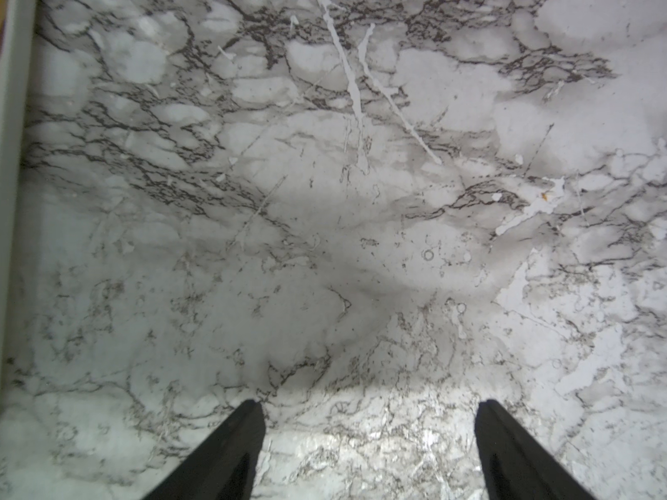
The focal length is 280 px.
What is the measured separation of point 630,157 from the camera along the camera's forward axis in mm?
134

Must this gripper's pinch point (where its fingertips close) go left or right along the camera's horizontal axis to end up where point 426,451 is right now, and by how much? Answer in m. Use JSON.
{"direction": "right", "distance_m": 0.035}

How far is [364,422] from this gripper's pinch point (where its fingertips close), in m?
0.05

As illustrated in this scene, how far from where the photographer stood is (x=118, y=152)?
145 millimetres

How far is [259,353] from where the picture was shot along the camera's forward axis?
0.446 feet

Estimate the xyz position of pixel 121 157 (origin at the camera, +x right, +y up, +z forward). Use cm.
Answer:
(-9.8, 4.1, 14.4)

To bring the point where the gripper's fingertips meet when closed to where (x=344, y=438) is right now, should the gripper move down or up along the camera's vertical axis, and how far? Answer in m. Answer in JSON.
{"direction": "down", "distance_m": 0.032}

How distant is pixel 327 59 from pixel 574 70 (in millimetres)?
133

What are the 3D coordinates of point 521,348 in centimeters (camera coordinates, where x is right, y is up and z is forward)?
(9.5, -4.7, 13.1)

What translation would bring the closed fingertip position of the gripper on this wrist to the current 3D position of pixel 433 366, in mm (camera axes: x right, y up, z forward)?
(39, -2, 38)

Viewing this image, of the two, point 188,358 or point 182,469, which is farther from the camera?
point 188,358

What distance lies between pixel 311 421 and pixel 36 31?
215mm

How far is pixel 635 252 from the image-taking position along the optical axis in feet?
0.43

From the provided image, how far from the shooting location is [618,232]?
0.434 ft

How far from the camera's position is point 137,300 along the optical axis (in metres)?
0.14

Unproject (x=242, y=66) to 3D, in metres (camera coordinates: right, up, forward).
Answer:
(-0.044, 0.084, 0.145)

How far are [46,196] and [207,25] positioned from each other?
106 millimetres

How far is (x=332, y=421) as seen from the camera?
0.434ft

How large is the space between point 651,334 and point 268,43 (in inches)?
9.55

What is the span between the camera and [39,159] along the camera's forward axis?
0.477 ft

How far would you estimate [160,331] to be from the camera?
5.44 inches

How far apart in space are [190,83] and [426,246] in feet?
0.45

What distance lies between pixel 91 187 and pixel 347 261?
0.12 m

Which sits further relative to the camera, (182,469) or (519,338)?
(519,338)
